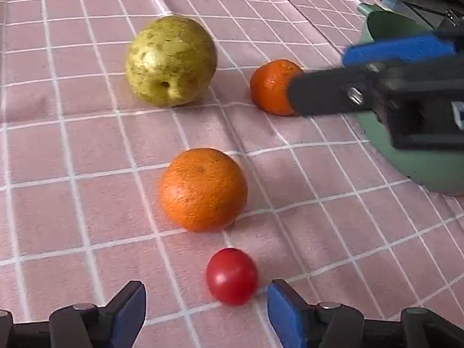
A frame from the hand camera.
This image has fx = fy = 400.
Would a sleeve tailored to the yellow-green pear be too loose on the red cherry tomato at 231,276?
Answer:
yes
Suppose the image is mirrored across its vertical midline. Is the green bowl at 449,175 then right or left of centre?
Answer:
left
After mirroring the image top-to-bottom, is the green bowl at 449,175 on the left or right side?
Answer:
right
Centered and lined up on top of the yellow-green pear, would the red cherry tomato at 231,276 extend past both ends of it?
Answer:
no
